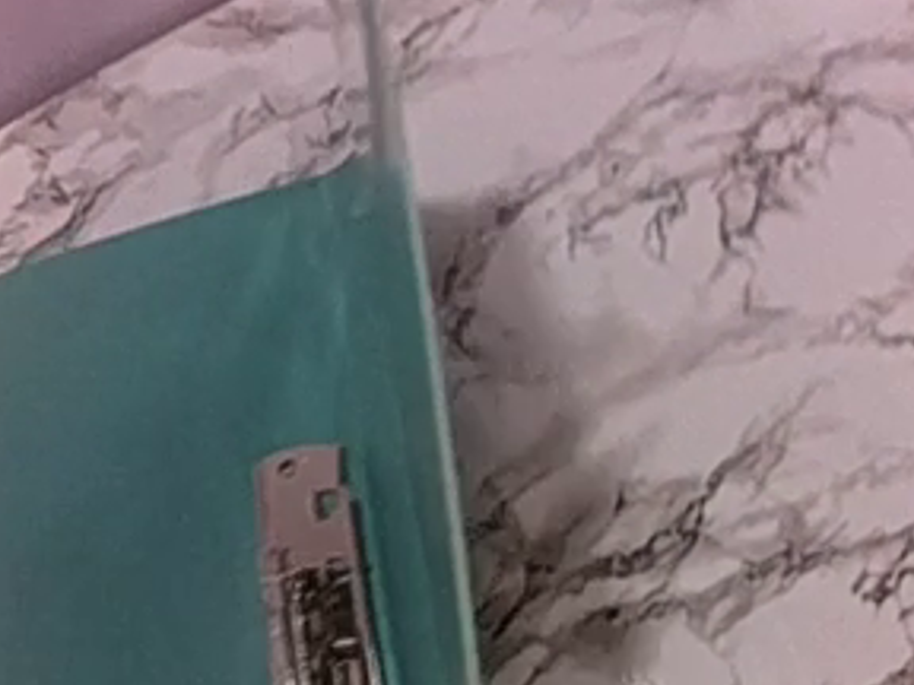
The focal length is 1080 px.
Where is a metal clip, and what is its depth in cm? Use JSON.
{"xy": [318, 658], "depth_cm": 33.4}
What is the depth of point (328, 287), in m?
0.391
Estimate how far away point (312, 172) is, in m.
0.402
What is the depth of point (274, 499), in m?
0.349
